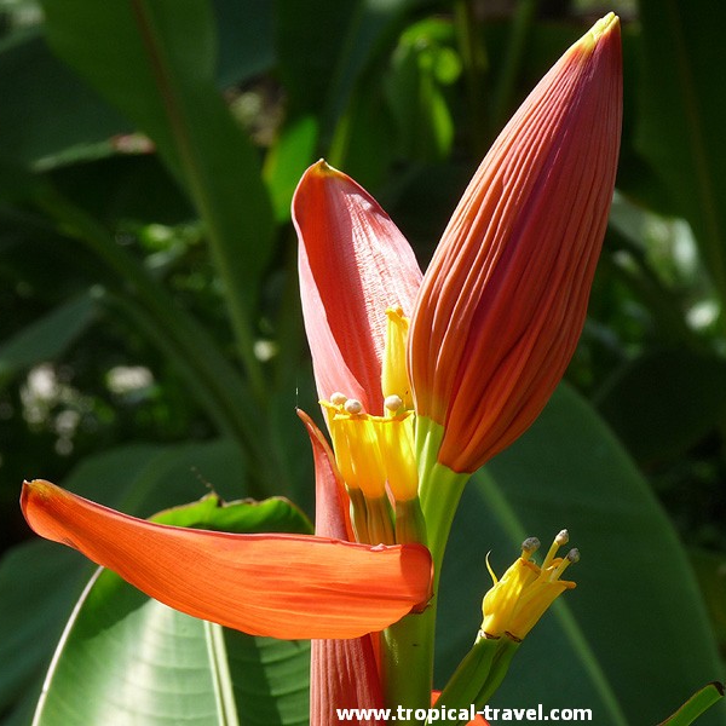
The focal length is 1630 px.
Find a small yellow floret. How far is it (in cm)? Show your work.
Pixel: (525, 591)
Endpoints: (487, 635), (568, 537)
Size in pixels = √((568 - 487)² + (635 - 537)²) = 127 px
Physical size ≈ 3.4 cm
Distance from the camera = focal length · physical size / size in pixels = 1630 · 3.4 / 127 = 43.6 cm
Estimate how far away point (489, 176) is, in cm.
41.0
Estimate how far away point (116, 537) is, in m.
0.38
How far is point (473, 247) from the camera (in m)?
0.41
